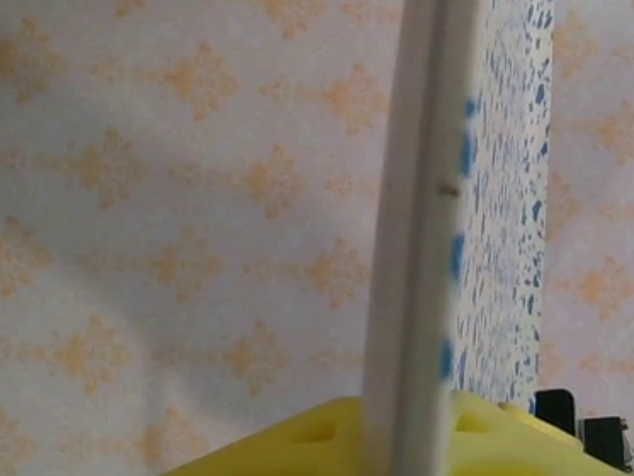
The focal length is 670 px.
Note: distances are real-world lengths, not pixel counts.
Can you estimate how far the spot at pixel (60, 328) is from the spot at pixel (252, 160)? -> Roughly 0.190 m.
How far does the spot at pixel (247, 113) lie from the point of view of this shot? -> Around 0.525 m.
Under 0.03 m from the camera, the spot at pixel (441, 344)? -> no
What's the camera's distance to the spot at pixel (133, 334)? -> That's 0.537 m.
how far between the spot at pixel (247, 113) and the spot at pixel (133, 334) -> I'd say 0.191 m.
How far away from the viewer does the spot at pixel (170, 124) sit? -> About 0.517 m from the camera.
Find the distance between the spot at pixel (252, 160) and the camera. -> Roughly 0.531 m.
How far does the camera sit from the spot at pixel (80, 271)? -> Roughly 0.524 m from the viewpoint.
